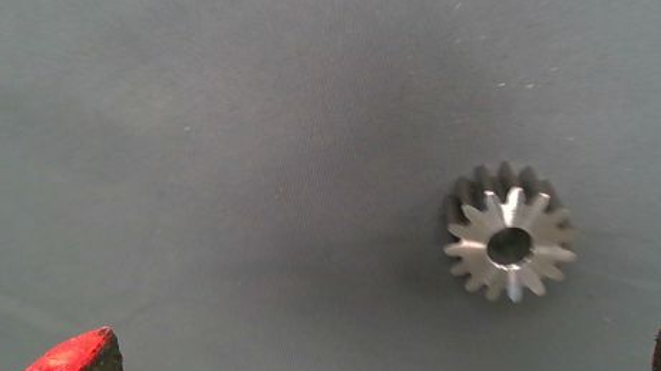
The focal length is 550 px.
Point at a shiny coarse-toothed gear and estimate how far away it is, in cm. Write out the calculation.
Pixel: (509, 225)
Endpoints: (509, 165), (509, 298)
Apparent span = 298 - 165 = 133 px
True span ~ 4.5 cm
Distance = focal length * true span / apparent span = 550 * 4.5 / 133 = 18.6 cm
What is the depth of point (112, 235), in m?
0.213
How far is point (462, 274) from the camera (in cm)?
20.1
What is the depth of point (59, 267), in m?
0.221
